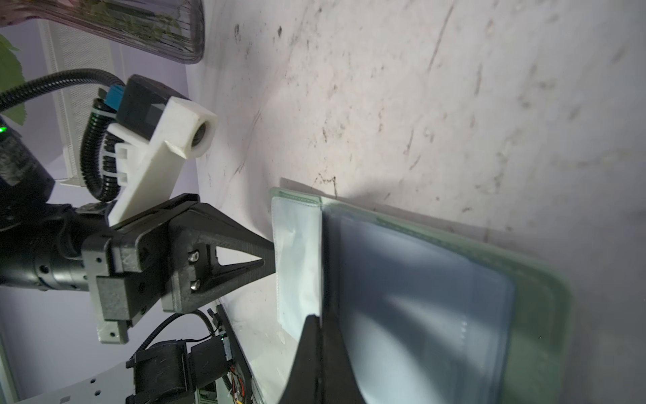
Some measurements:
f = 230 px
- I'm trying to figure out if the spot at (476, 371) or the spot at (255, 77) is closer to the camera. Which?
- the spot at (476, 371)
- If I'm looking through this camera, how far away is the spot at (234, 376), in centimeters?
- approximately 38.1 cm
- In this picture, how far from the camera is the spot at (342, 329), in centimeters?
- approximately 12.1 cm
